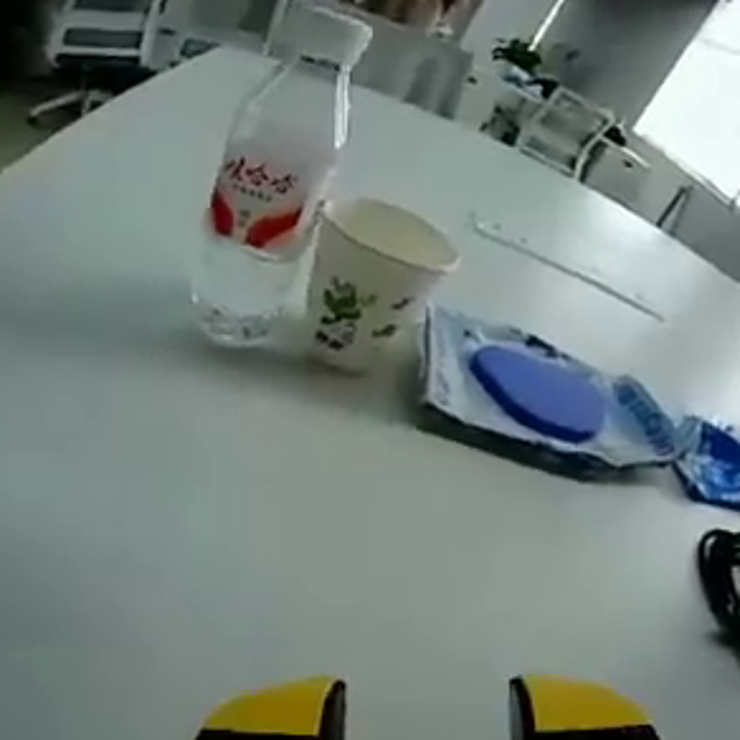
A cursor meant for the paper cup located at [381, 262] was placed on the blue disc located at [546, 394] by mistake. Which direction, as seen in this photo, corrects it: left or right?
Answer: left
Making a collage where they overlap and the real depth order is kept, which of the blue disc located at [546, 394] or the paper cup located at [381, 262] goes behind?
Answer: the blue disc
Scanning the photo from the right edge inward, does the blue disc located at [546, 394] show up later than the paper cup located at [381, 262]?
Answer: no
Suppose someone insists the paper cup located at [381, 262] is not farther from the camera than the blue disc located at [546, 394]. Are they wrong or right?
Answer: right
